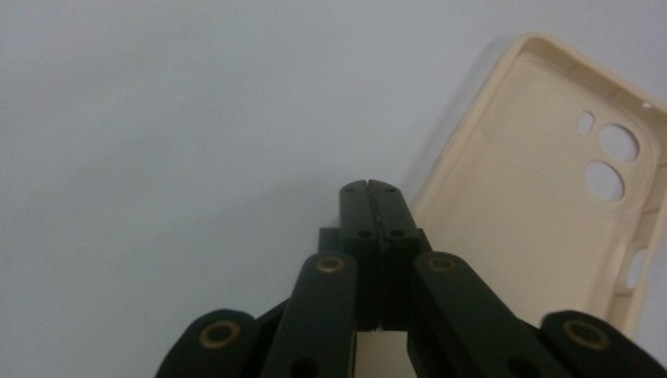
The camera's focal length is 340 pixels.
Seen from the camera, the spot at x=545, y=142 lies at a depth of fourteen centimetres.
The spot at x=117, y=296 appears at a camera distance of ten centimetres.
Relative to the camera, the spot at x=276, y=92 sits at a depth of thirteen centimetres.
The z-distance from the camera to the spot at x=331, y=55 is fourteen centimetres.
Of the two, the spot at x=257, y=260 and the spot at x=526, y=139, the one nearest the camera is the spot at x=257, y=260.
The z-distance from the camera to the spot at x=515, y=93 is fourteen centimetres.
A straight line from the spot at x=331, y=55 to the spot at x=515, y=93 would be eight centimetres long.
